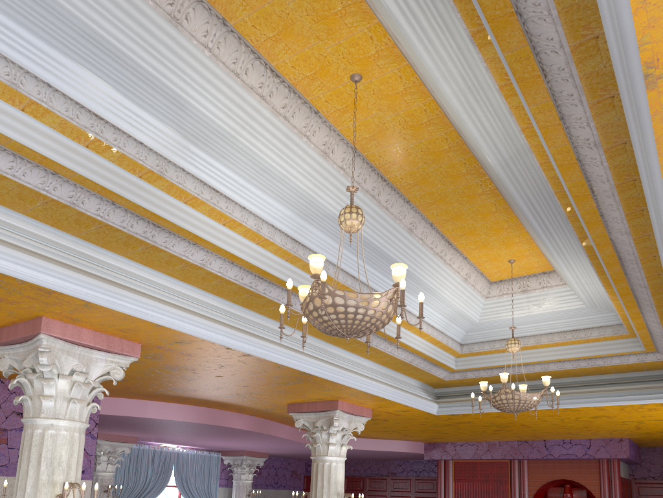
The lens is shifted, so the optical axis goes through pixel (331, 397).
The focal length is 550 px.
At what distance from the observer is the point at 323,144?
193 inches

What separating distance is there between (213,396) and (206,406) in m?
1.21

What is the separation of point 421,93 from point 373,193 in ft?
4.21

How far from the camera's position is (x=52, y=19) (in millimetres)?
3258

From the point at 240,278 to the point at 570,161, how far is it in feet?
10.3

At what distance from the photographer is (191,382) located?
7.80 metres

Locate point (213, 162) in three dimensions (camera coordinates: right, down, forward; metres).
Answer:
(-0.96, -1.93, 4.54)

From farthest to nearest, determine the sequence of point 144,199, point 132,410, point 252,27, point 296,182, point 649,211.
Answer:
point 132,410
point 296,182
point 144,199
point 252,27
point 649,211

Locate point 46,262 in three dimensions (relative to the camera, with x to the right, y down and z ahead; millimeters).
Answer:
(-2141, -1014, 4162)

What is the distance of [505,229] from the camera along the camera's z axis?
6.60 metres

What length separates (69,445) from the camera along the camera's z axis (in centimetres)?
535

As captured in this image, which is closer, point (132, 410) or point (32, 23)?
point (32, 23)

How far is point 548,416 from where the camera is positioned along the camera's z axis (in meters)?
9.76

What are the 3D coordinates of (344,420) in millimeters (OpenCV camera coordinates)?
(220, 367, 9170)

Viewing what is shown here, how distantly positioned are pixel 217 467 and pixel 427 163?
12.8 meters

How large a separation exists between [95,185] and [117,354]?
2.04m

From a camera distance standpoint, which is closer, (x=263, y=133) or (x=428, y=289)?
(x=263, y=133)

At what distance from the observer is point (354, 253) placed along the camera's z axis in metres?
6.21

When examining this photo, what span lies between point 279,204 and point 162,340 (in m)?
1.80

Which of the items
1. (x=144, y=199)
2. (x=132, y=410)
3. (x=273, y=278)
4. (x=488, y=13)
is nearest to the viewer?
(x=488, y=13)

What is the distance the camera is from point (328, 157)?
197 inches

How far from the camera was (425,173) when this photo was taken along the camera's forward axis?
5.53m
